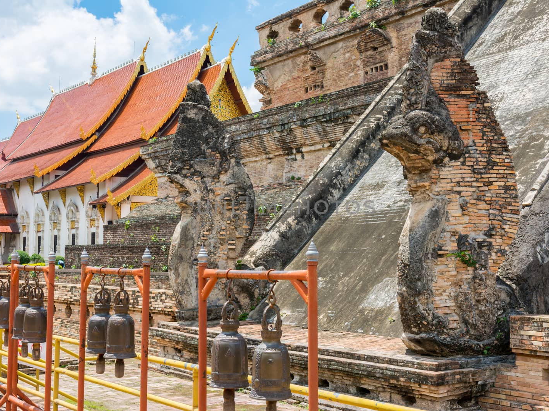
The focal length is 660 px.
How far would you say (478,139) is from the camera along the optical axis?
5.25 metres

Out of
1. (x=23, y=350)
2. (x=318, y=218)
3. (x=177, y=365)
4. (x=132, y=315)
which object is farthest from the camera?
(x=132, y=315)

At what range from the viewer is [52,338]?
5.64 m

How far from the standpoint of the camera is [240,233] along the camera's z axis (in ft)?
25.4

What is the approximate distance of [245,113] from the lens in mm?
22236

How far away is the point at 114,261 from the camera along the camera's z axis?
532 inches

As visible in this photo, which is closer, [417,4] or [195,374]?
[195,374]

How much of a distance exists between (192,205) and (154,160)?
8069mm

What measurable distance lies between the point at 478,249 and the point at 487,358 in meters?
0.81

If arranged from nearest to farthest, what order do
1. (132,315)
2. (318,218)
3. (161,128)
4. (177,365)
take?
(177,365) → (318,218) → (132,315) → (161,128)

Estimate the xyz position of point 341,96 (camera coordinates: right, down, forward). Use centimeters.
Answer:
(111, -180, 1093)

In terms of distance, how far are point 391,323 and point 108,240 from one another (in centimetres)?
1048

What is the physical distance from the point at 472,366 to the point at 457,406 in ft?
1.00

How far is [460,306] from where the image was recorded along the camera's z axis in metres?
4.92

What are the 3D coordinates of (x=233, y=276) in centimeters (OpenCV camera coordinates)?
(-23, 41, 384)

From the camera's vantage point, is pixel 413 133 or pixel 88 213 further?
pixel 88 213

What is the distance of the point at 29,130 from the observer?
33.1m

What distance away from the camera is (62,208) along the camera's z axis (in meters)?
25.9

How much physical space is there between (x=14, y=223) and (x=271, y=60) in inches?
675

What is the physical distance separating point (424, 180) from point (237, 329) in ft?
7.02

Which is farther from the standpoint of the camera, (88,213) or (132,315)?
(88,213)

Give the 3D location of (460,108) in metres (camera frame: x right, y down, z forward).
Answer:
(1.49, -0.78, 5.28)

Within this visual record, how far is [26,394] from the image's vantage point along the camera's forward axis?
7.32 metres
